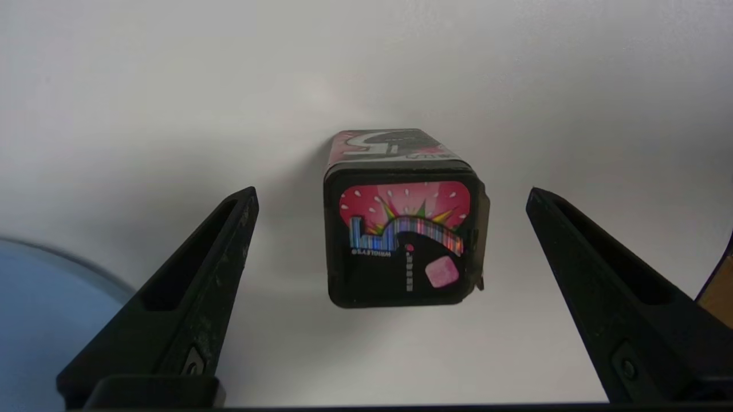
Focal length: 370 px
(1) For the log: distance between the box near (403,240) and the surface at (334,381) in mm? Leave out the unit.
Solution: 154
(2) Estimate the camera's range to the surface at (334,381). (Unit: mm) Leave out the unit.
Solution: 218
(3) The box near (403,240) or the surface at (32,297), farther from camera?
Solution: surface at (32,297)
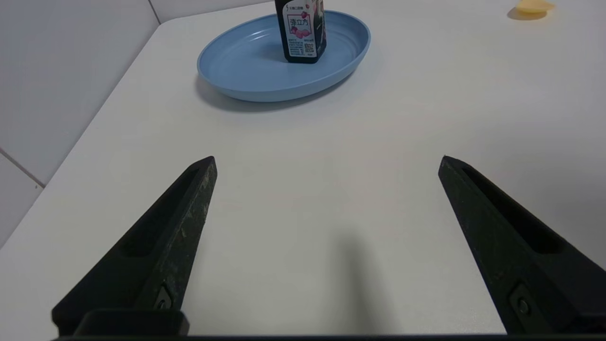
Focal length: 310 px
(4) For the log: distance between the plate near (246,71) and the surface at (479,238) in mm? Leave out the unit.
Solution: 322
(5) Estimate the camera's range to the surface at (452,134). (Unit: mm) Leave out the unit.
Solution: 245
(6) The surface at (479,238) or the box near (302,33), farther from camera?
Solution: box near (302,33)
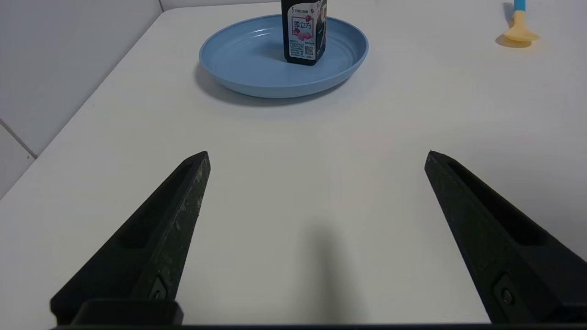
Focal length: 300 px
(7) For the log: distance between the surface at (30,179) and the blue plate near (238,68) in mm? Leave out the unit.
Solution: 230
(8) Estimate the camera's range to the blue plate near (238,68). (Unit: mm) Leave out the unit.
Solution: 355
(9) The surface at (521,203) or the surface at (356,112), farther from camera?
Solution: surface at (356,112)
